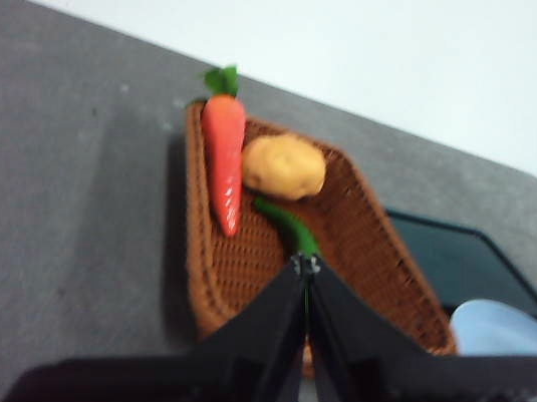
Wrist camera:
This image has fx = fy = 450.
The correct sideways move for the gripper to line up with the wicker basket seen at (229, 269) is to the left.
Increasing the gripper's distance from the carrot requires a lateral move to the right.
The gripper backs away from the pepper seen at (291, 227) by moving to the right.
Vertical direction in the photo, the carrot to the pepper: down.
